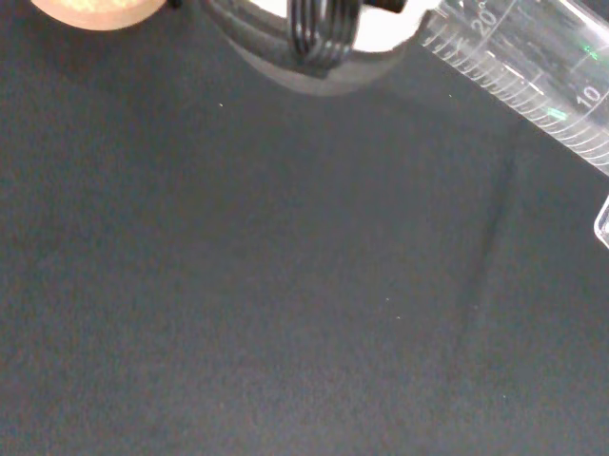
- Please tell me the depth of the spot at pixel <393, 293> as seen from the camera. A rough figure will do.
- about 32 cm
- What is the distance between the camera and the spot at pixel <503, 181>? A rough figure will do.
- about 33 cm
- is the spot at pixel <22, 200> nearer to camera compared to the spot at pixel <423, 66>
(Y/N)
- Y
- Can you tell if the spot at pixel <20, 19> is more than 10 cm away from the camera? (Y/N)
- Y
- How far into the scene is the spot at pixel <90, 45>, counting from the camera? A rough figure will do.
- about 27 cm
